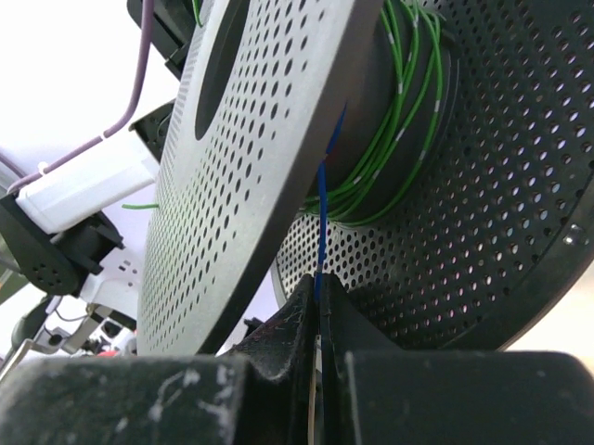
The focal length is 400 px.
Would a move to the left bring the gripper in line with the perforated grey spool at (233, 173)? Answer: yes
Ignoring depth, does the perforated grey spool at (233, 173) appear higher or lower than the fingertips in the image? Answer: higher
